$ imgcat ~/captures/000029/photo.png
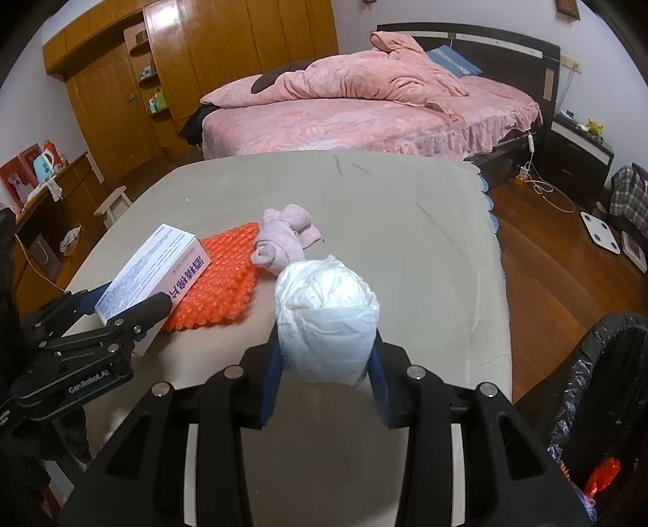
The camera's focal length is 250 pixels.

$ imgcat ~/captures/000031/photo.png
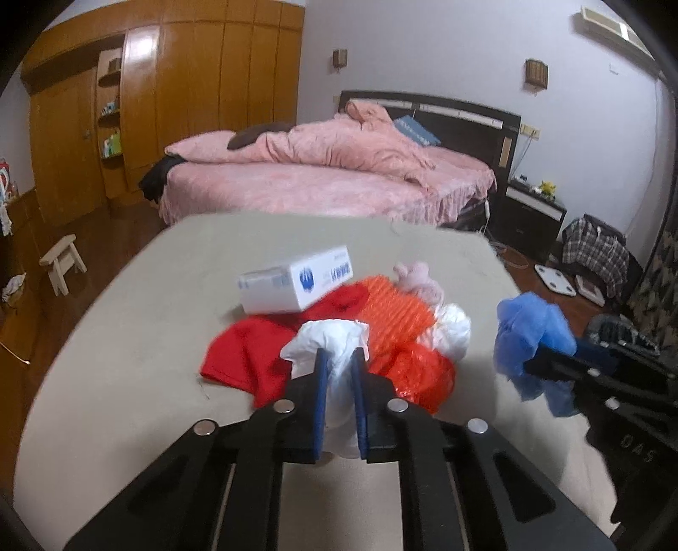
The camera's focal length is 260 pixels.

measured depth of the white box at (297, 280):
17.6 centimetres
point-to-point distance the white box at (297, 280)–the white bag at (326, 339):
6.2 centimetres
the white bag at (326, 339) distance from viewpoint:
12.7 centimetres
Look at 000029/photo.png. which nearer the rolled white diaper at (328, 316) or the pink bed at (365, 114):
the rolled white diaper
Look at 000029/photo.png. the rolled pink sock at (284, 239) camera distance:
17.6 centimetres
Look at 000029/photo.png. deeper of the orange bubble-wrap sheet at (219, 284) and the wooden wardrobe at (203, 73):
the wooden wardrobe
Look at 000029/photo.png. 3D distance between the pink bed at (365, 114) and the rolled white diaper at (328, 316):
74.8 centimetres
